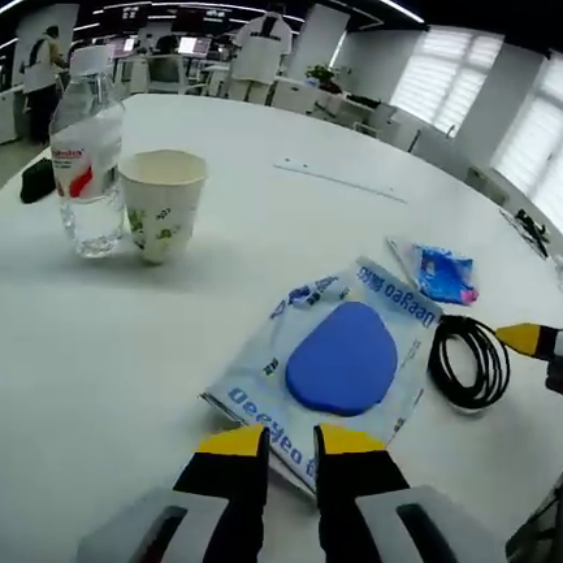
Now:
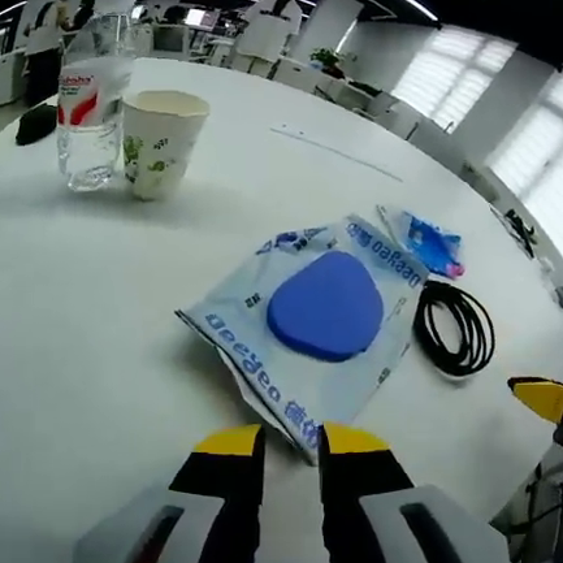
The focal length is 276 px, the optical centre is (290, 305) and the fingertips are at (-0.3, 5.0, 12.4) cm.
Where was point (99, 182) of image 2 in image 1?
[108, 247]
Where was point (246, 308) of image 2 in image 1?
[265, 376]
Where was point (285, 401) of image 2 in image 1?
[306, 460]
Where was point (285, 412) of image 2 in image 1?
[307, 471]
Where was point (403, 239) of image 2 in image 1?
[416, 274]
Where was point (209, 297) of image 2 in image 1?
[230, 370]
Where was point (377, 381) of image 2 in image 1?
[393, 430]
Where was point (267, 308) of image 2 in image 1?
[285, 372]
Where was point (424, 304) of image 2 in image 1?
[439, 341]
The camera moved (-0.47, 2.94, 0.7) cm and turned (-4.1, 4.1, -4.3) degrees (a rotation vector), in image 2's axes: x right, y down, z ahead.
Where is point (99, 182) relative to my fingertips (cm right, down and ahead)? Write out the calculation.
Match in image 1: (108, 247)
Lens distortion: too large to triangulate
Depth by eye ≈ 17.7 cm
Right of the camera ≈ -16.5 cm
Down from the camera ≈ -10.5 cm
From the fingertips = (right, down, depth) - fingertips = (-16.5, -10.5, 17.7) - (-0.3, 5.0, 12.4) = (-16.2, -15.5, 5.3) cm
Would the fingertips close on that exact spot? no
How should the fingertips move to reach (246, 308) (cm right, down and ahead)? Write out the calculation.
Match in image 1: (265, 376)
Lens distortion: small
Without the rotation = (265, 376) rotated by (4.1, -4.1, 4.3) degrees = (241, 353)
Disparity in y = 353 - 308 = 45 px
Pixels from centre = 353 - 305 = 48 px
Depth = (focal length * move down - pixels from centre * move ahead) / disparity = (276 * 2.94 - 48 * 0.7) / 45 = (811.44 - 33.6) / 45 = 777.84 / 45 = 17.3 cm
Right of the camera = (x - centre x) * depth / focal length = (246 - 290) * 17.3 / 276 = -2.8 cm
Down from the camera = (y - centre y) * depth / focal length = (308 - 305) * 17.3 / 276 = 0.2 cm
From the fingertips = (right, down, depth) - fingertips = (-2.8, 0.2, 17.3) - (-0.3, 5.0, 12.4) = (-2.5, -4.8, 4.9) cm
Would the fingertips close on that exact spot? no
